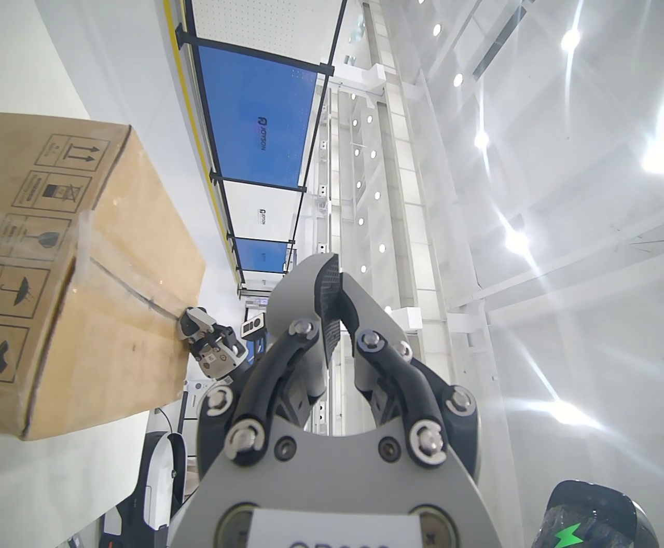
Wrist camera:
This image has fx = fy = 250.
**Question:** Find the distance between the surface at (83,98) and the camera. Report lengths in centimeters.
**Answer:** Roughly 94.2 cm.

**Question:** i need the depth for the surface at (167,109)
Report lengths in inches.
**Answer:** Roughly 67.0 in.

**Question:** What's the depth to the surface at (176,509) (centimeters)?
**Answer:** Roughly 147.0 cm.

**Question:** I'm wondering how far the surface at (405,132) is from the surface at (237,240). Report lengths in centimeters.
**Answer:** Roughly 867.2 cm.

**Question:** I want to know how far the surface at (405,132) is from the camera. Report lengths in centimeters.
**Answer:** Roughly 978.6 cm.

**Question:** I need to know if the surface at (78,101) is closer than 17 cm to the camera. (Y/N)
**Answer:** N.

